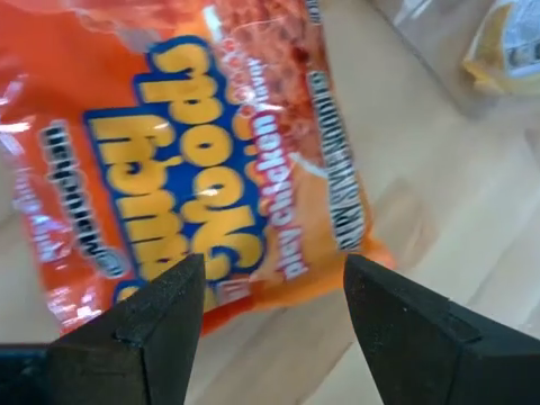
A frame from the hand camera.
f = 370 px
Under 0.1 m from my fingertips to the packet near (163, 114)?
yes

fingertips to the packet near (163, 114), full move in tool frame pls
left: 0.034 m, up: 0.044 m, forward: 0.016 m

